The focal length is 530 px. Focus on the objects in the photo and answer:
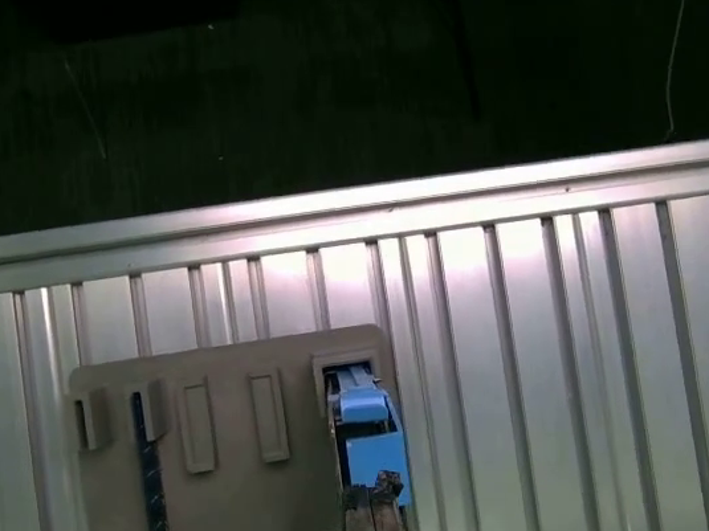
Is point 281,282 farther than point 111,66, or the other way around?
point 111,66

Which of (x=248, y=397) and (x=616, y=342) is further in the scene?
(x=616, y=342)

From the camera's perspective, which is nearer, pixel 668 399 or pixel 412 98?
pixel 668 399

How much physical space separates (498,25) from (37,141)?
104.0 cm

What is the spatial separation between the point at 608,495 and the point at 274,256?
0.270 m

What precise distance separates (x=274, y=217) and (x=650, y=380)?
0.270 m

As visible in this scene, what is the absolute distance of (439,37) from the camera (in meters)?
1.169

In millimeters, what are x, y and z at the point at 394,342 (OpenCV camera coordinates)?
(26, 51, 344)

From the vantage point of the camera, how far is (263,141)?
1.131 m

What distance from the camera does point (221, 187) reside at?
43.89 inches

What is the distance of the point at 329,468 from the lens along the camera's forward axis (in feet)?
1.074

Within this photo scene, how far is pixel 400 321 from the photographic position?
34.6cm

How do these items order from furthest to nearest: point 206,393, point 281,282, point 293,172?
1. point 293,172
2. point 281,282
3. point 206,393

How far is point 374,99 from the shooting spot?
1.149 meters

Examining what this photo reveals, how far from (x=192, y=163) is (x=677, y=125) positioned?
1.062 meters

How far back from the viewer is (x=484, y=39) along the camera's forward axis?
1175 mm

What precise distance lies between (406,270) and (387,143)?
831mm

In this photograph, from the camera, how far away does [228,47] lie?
1.149 meters

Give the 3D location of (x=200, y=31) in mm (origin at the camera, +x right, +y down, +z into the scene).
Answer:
(-337, -512, 1148)

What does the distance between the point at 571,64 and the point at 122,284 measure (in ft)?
3.756

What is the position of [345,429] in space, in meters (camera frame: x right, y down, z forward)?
(-0.004, 0.064, 0.201)

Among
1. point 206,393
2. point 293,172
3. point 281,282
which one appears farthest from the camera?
point 293,172

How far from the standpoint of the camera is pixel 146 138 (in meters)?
1.124
